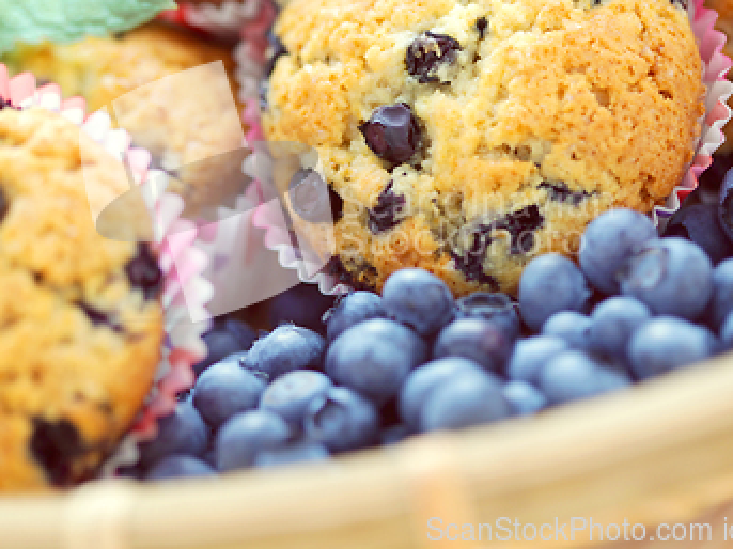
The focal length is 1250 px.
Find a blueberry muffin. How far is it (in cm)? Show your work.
Pixel: (481, 86)
Edge pixels: (281, 184), (682, 9)
Size in pixels = sqrt((682 - 281)^2 + (184 - 9)^2) = 438 px
Physical size ≈ 6.2 cm
Distance from the camera = focal length * physical size / size in pixels = 1250 * 6.2 / 438 = 17.7 cm
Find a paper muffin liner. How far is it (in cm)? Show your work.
Pixel: (661, 212)
Edge pixels: (259, 199), (729, 63)
Size in pixels = sqrt((729 - 259)^2 + (199 - 63)^2) = 489 px
Physical size ≈ 7.4 cm
Distance from the camera = focal length * physical size / size in pixels = 1250 * 7.4 / 489 = 18.9 cm
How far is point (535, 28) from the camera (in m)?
0.176
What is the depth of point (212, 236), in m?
0.195
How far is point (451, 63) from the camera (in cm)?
17.7
